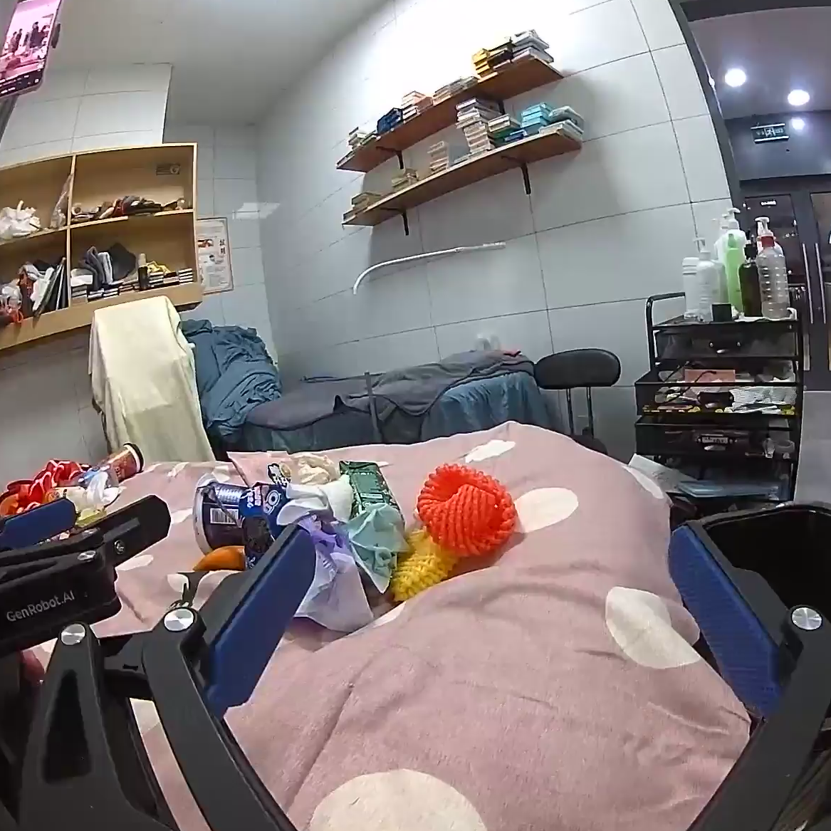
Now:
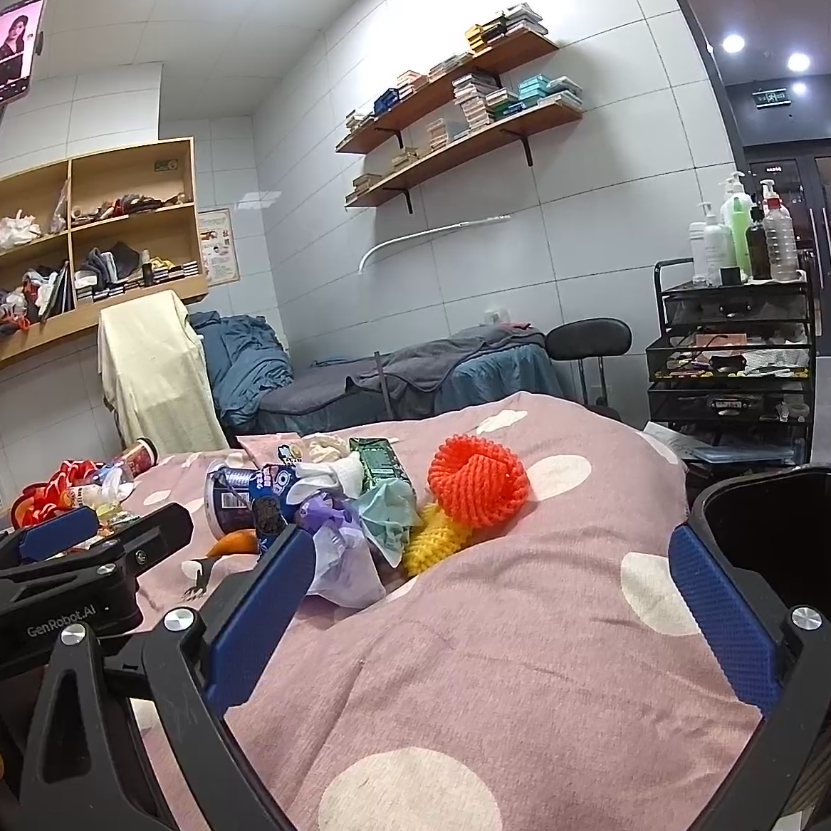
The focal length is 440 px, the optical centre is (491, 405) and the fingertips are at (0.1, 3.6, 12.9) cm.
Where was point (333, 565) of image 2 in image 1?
[324, 589]
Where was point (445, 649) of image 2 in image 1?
[432, 675]
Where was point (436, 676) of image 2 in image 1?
[424, 701]
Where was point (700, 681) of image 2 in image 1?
[680, 711]
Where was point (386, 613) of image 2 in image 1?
[374, 637]
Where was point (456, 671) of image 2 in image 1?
[444, 697]
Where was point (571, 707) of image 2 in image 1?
[556, 734]
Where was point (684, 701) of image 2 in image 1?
[665, 730]
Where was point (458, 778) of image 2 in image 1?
[446, 800]
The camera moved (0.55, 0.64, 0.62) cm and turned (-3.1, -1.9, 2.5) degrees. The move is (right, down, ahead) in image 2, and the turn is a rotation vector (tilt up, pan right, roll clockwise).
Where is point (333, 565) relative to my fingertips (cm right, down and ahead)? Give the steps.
Same point in image 1: (324, 589)
Lens distortion: too large to triangulate
Depth: about 24.5 cm
Right of the camera: about -9.7 cm
Down from the camera: about 9.8 cm
Offset = (right, down, depth) - fingertips = (-9.7, 9.8, 24.5) - (0.1, 3.6, 12.9) = (-9.8, 6.2, 11.6) cm
Between the fingers? no
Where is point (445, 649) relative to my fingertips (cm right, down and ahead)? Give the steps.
Same point in image 1: (432, 675)
Lens distortion: too large to triangulate
Depth: about 19.5 cm
Right of the camera: about -2.3 cm
Down from the camera: about 12.2 cm
Offset = (right, down, depth) - fingertips = (-2.3, 12.2, 19.5) - (0.1, 3.6, 12.9) = (-2.4, 8.6, 6.6) cm
Between the fingers? no
